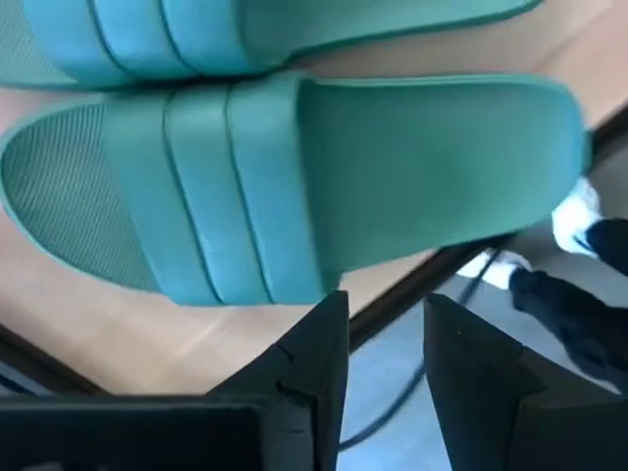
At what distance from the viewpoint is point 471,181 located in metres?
0.196

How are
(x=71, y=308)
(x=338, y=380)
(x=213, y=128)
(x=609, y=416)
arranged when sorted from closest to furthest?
(x=609, y=416)
(x=338, y=380)
(x=213, y=128)
(x=71, y=308)

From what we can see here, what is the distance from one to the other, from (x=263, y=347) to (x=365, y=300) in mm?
71

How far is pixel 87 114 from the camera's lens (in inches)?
6.46

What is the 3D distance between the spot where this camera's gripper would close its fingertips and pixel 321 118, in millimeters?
98

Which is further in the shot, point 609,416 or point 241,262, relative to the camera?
point 241,262

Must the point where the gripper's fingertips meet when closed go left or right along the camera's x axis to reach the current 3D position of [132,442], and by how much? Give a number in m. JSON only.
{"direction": "left", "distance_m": 0.036}

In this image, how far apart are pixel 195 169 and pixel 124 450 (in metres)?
0.132

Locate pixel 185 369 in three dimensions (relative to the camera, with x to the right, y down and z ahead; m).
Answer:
(-0.080, 0.084, 0.272)

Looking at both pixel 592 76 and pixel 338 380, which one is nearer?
pixel 338 380

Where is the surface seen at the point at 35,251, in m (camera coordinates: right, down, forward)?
(-0.146, 0.009, 0.237)

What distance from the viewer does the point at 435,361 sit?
89mm

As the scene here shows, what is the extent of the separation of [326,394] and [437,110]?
0.150m

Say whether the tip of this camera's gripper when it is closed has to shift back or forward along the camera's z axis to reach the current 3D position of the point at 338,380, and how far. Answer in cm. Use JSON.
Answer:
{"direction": "back", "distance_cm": 2.6}

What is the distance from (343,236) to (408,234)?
3.3 centimetres

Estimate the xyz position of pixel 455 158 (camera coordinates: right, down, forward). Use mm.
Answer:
(66, -36, 192)

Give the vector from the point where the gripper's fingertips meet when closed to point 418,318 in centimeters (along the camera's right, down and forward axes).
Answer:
(4.5, 3.2, 15.2)

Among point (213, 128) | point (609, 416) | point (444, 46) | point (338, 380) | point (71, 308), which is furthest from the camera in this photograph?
point (71, 308)

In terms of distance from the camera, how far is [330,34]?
0.174m

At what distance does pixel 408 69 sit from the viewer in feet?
0.671

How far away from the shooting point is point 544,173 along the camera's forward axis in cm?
19.0

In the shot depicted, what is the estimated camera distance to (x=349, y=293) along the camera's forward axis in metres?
0.252

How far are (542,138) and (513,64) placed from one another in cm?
4.7

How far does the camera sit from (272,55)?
16.1 centimetres

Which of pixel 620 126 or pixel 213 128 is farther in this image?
pixel 620 126

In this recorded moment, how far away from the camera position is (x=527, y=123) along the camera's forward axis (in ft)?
0.601
